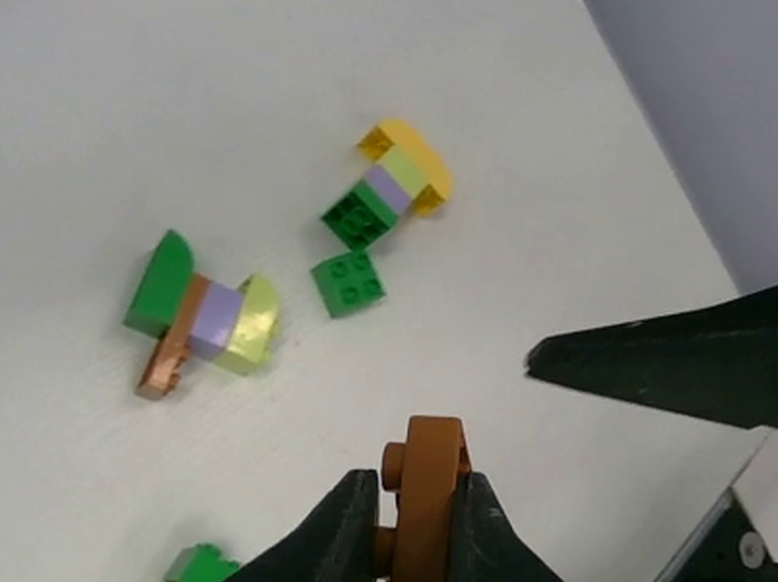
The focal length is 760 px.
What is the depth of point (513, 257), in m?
0.535
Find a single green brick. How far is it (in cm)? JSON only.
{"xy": [348, 284], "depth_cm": 44.1}
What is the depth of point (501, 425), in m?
0.506
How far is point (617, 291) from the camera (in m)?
0.586
